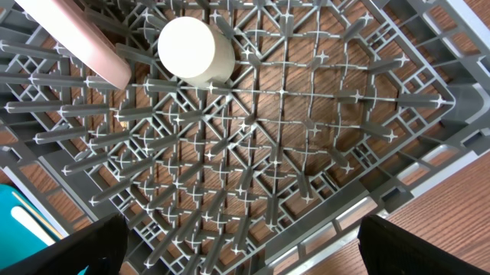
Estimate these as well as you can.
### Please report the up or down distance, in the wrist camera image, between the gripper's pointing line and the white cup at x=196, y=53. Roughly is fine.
45 millimeters up

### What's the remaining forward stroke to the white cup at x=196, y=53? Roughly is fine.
178 millimeters

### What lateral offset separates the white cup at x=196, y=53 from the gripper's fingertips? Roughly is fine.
46 millimeters left

